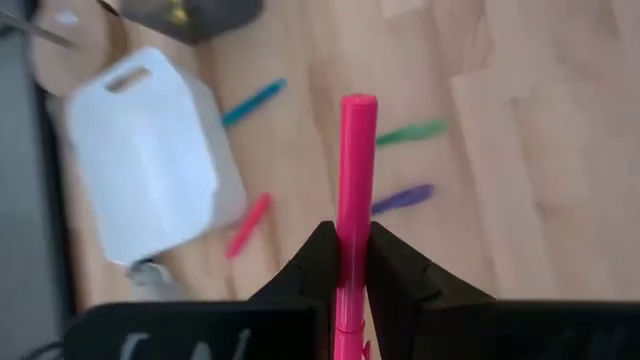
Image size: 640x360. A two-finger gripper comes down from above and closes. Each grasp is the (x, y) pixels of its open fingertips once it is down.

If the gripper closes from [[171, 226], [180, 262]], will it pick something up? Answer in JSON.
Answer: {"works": true}

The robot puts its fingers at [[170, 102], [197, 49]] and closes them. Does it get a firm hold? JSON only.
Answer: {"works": true}

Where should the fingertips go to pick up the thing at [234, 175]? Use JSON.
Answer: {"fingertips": [[180, 223], [191, 260]]}

